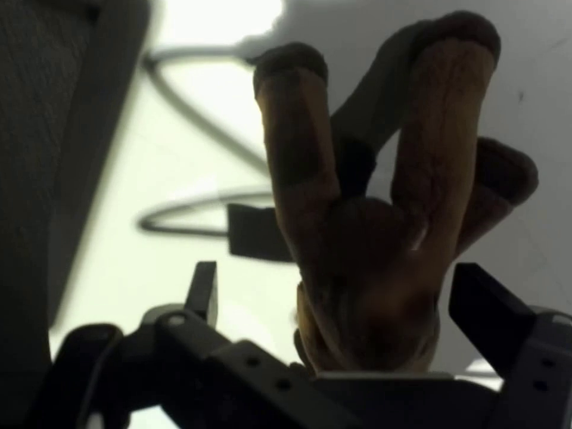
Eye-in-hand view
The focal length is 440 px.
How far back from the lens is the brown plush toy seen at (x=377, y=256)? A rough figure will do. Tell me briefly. From the lens, the brown plush toy seen at (x=377, y=256) is about 15 cm away.
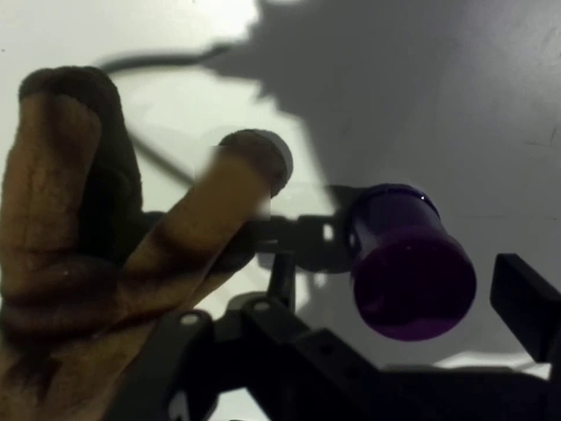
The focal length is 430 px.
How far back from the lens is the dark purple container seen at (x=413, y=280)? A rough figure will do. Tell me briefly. From the lens, the dark purple container seen at (x=413, y=280) is about 15 cm away.
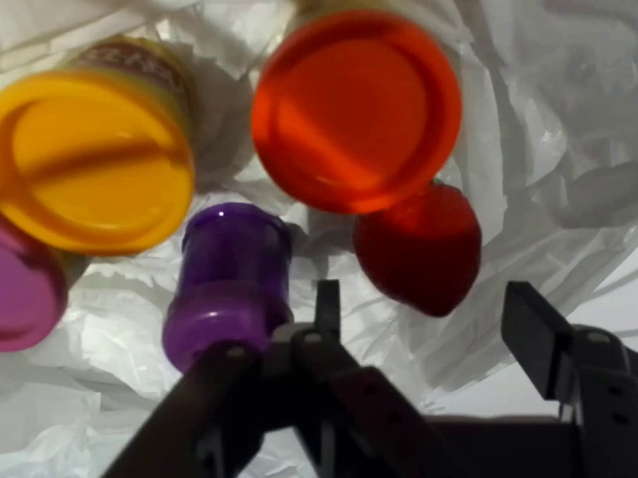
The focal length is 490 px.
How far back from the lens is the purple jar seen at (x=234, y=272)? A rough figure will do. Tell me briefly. From the lens, the purple jar seen at (x=234, y=272) is about 17 cm away.
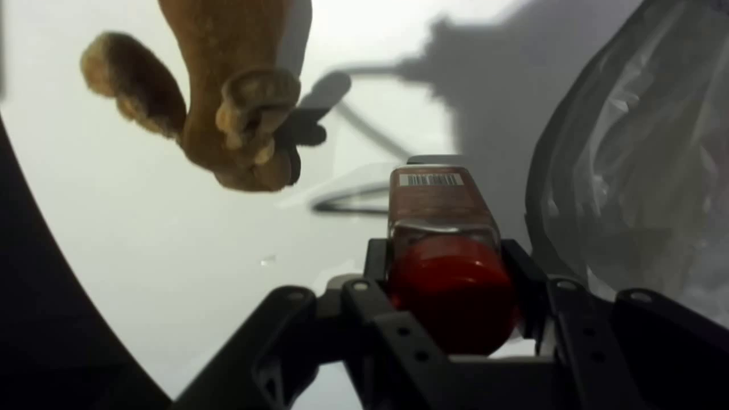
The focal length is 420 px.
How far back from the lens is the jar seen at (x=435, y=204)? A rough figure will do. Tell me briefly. From the lens, the jar seen at (x=435, y=204) is about 18 cm away.
